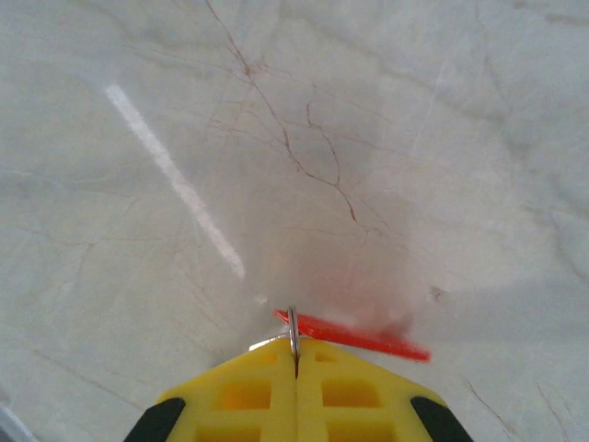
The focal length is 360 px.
Work out how far the spot at x=510, y=356 is from the camera's viewpoint.
=> 11.5 centimeters.
distance camera the marbled counter located at x=414, y=138
=> 10.1 centimeters.
dist the red-tagged key located at x=359, y=338 to the marbled counter located at x=414, y=138?
=> 6.5 centimeters.
Depth-wise, which is further back, the spot at x=102, y=426 or the spot at x=270, y=223?
=> The spot at x=102, y=426.
Tell me if the spot at x=71, y=190 is beyond 30 centimeters from the camera. Reply YES or NO.
=> NO.
